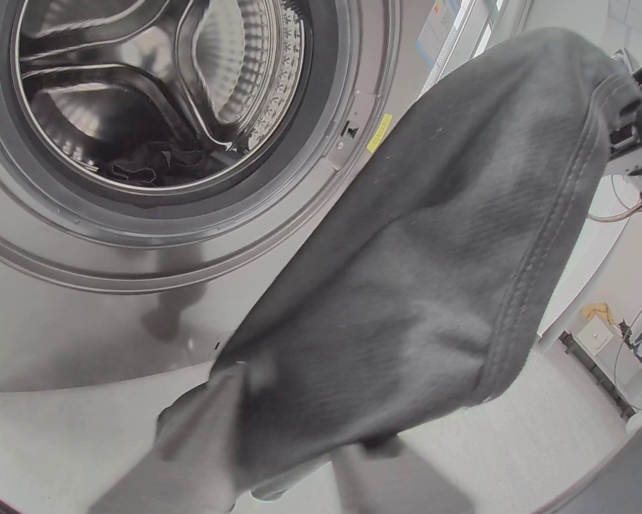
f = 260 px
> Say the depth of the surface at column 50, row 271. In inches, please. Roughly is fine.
I'd estimate 6 inches.
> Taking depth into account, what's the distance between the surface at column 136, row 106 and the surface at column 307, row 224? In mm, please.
359 millimetres or so.
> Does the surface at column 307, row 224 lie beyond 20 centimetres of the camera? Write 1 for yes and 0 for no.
1
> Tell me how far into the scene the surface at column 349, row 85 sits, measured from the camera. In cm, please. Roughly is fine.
25 centimetres.
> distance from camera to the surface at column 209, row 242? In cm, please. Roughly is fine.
The depth is 28 centimetres.
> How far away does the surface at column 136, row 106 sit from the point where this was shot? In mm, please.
The depth is 333 millimetres.
